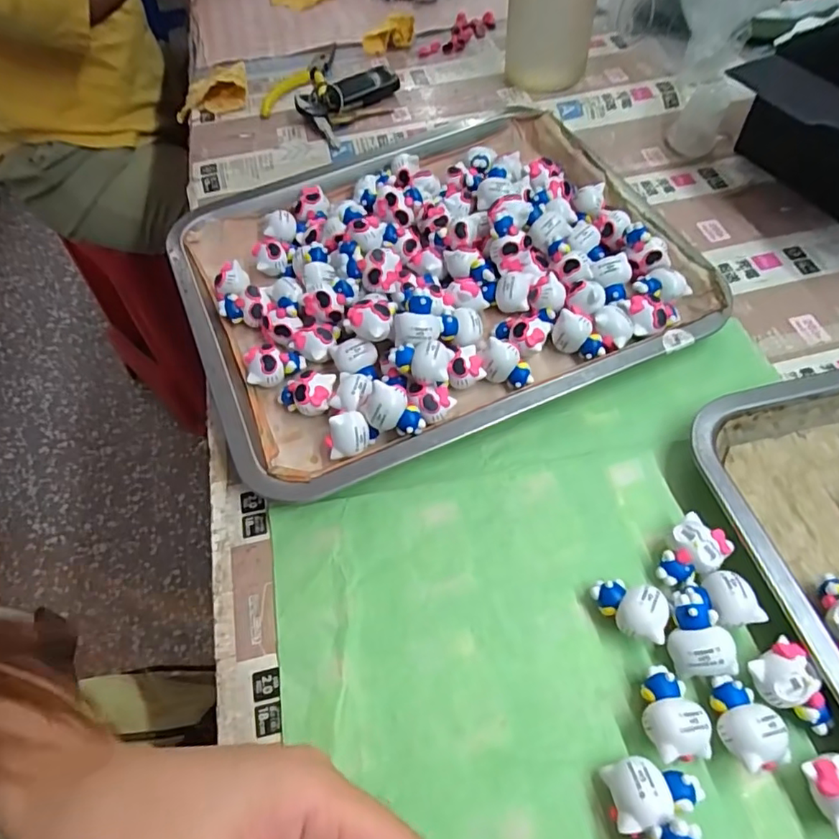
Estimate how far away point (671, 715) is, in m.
0.218
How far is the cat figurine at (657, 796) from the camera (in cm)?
21.5
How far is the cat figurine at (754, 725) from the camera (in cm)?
22.5
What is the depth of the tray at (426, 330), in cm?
37.0
